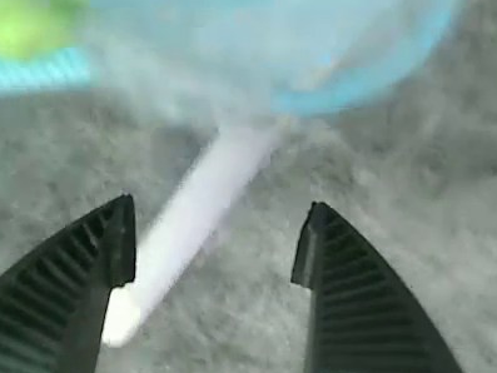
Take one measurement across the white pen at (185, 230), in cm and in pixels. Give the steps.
Physical span ~ 1.4 cm
Opposite edges: (160, 212), (203, 243)
Span in pixels = sqrt((203 - 160)**2 + (243 - 212)**2) = 53 px
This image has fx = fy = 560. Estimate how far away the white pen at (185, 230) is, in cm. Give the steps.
Depth = focal length * physical span / span in pixels = 560 * 1.4 / 53 = 14.8 cm
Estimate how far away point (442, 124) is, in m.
0.130
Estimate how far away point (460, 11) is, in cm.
12.3
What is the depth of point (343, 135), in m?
0.134
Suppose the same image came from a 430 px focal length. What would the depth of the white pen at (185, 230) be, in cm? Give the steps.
Depth = focal length * physical span / span in pixels = 430 * 1.4 / 53 = 11.4 cm
